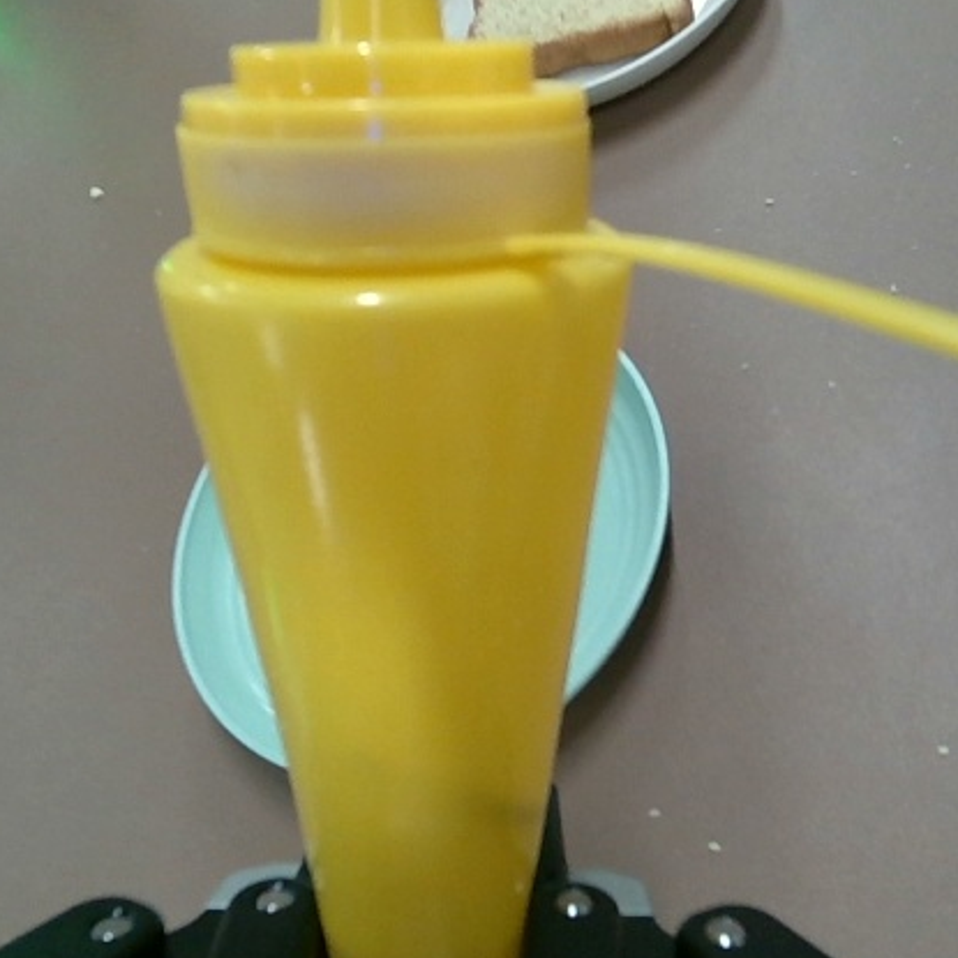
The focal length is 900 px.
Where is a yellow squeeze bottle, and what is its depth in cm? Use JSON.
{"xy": [400, 382], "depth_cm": 7.4}
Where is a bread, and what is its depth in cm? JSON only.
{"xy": [589, 10], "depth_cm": 42.9}
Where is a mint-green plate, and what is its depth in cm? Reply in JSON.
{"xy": [631, 509], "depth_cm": 31.3}
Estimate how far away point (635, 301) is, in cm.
36.8
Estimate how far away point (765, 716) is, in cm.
27.8
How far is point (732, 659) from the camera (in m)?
0.289
